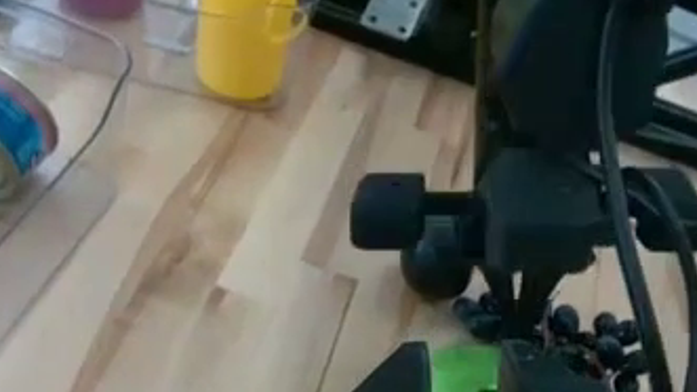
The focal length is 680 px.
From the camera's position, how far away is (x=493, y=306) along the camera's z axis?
0.468m

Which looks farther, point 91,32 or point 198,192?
point 91,32

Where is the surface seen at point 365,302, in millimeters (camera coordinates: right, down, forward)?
(12, 74, 467)

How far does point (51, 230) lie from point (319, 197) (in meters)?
0.185

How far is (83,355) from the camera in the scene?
401 mm

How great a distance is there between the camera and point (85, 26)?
23.80 inches

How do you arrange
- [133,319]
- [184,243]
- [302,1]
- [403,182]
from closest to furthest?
[403,182], [133,319], [184,243], [302,1]

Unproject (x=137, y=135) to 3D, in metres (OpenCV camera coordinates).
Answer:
(-0.157, -0.044, 0.533)

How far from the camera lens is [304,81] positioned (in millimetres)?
622

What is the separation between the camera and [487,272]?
36.9 centimetres

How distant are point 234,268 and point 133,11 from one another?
11.41 inches

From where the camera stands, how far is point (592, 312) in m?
0.503

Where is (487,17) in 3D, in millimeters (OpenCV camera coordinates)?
(68, -86, 333)

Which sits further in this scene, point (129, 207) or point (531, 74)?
point (129, 207)

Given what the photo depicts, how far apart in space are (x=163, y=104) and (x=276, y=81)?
0.305ft

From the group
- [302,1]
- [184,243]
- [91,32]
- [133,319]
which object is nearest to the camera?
[133,319]

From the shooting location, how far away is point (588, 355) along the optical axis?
1.420ft

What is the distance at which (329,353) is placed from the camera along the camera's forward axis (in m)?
0.433

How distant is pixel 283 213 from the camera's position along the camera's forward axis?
508mm

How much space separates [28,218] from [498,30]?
330 millimetres

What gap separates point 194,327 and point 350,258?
0.122m

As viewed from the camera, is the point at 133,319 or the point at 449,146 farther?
the point at 449,146

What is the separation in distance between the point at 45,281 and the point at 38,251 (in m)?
0.024
